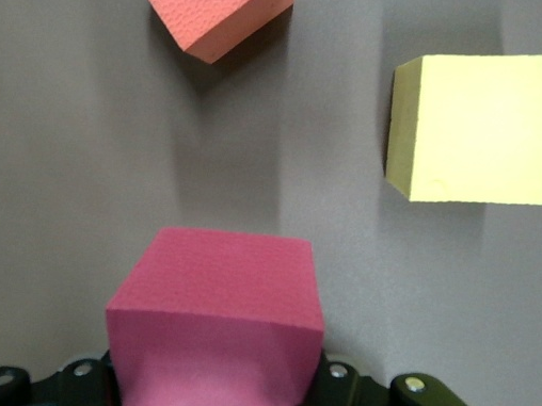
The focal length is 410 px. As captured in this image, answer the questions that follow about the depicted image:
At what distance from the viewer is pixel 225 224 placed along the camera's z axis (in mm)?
261

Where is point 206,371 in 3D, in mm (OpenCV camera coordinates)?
(-18, 46, 114)

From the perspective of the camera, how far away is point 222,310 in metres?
0.11

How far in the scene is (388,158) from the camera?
239 mm

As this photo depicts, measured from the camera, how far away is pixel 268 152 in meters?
0.25

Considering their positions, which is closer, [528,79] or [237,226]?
[528,79]

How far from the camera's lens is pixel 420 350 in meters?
0.27

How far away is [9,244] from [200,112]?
0.16m

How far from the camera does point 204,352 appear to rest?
111 mm

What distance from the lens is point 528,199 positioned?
0.19 meters

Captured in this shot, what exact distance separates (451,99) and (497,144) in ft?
0.09

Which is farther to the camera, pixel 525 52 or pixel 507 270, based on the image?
pixel 507 270

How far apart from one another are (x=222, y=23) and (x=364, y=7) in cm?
9.1

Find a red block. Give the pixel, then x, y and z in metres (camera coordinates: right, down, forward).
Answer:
[214, 345], at (-0.015, 0.038, 0.111)

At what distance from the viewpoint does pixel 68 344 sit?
0.29 meters

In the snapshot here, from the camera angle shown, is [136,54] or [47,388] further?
[136,54]

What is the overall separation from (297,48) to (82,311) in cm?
22.5

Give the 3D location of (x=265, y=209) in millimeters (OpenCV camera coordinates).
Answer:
(-4, 4, 257)
